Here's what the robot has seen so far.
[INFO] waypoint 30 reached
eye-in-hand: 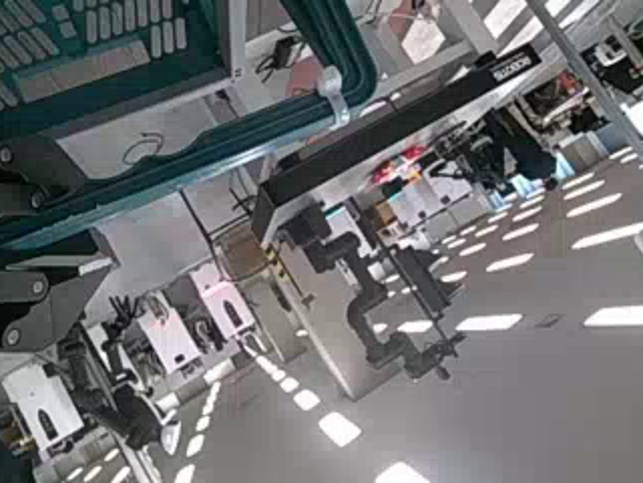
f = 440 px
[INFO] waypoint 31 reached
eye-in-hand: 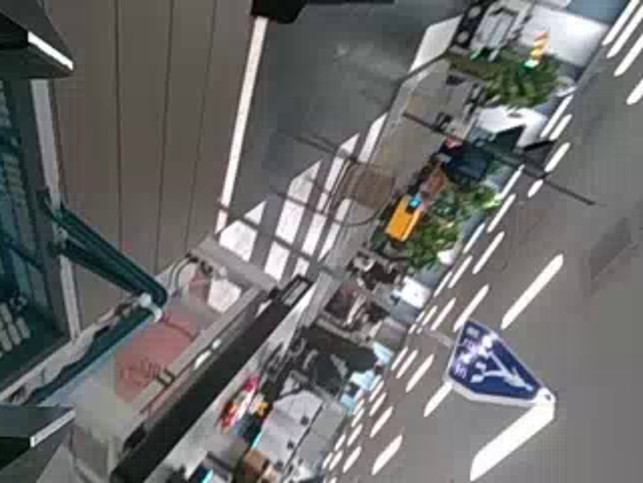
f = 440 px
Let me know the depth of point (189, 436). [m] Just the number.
1.45
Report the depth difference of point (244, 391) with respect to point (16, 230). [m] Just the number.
1.51
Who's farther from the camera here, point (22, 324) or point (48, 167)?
point (22, 324)
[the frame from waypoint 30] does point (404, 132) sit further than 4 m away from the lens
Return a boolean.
False
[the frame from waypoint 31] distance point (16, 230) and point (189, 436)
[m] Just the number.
1.31
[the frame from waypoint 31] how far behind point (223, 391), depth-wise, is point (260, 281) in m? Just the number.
0.47
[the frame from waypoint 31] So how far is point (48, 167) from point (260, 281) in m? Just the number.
1.80
